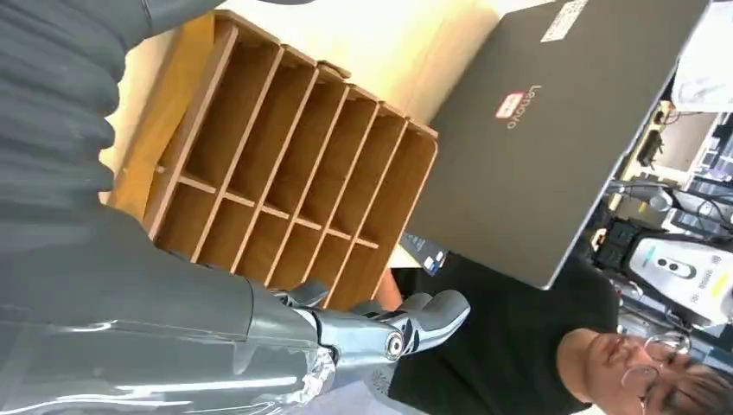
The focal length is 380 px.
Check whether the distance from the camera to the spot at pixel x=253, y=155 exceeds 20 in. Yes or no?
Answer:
No.
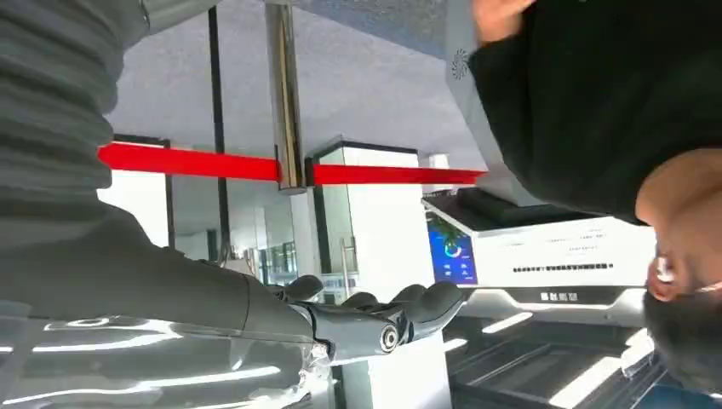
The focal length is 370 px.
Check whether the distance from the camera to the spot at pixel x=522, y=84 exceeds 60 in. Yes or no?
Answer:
No.
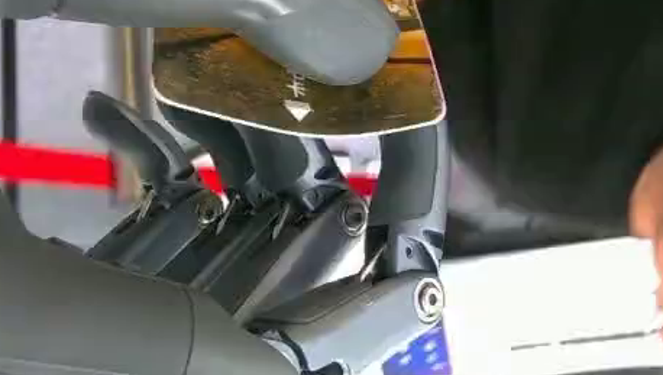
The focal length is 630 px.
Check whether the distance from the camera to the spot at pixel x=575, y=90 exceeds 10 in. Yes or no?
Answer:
Yes.
